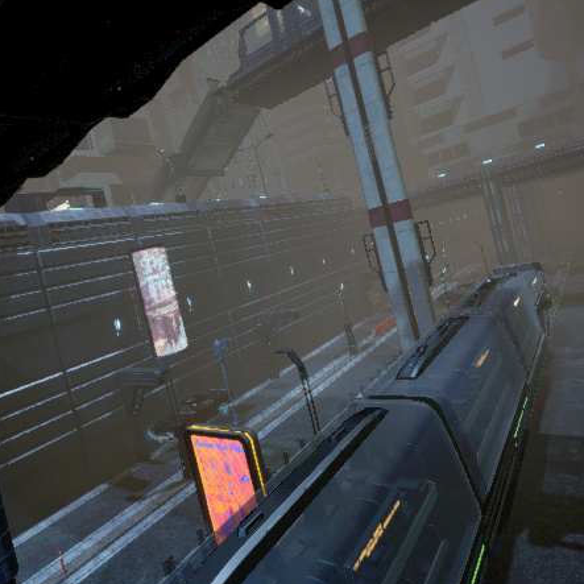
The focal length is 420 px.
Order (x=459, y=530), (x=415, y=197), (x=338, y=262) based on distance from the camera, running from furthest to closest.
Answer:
(x=415, y=197)
(x=338, y=262)
(x=459, y=530)

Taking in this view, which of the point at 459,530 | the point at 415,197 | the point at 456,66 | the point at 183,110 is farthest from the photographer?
the point at 456,66

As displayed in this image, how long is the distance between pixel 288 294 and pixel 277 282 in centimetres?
145

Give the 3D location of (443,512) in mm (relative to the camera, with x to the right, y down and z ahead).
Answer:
(3471, 5104, 10726)

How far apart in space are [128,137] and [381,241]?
3427cm

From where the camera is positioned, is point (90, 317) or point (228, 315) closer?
point (90, 317)

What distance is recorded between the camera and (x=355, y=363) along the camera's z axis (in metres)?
31.6

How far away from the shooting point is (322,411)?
2401 centimetres

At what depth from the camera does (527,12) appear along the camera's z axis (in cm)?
7158

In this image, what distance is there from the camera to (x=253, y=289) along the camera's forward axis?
32483 millimetres

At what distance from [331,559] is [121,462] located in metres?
17.0

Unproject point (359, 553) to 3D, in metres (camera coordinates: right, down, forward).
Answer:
(0.93, 3.76, 6.57)

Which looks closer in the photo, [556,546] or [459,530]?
[459,530]

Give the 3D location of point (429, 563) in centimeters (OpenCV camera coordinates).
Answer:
(285, 575, 982)

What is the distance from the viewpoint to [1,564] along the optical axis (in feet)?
19.3

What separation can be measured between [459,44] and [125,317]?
270 feet

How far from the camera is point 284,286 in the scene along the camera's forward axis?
35.7 metres

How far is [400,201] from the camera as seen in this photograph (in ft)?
73.7

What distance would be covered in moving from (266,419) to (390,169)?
50.3 feet

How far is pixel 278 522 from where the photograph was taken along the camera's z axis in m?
6.52

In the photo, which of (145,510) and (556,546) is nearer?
(556,546)

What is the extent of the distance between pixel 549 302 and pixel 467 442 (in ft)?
57.2

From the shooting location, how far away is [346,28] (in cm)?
2190
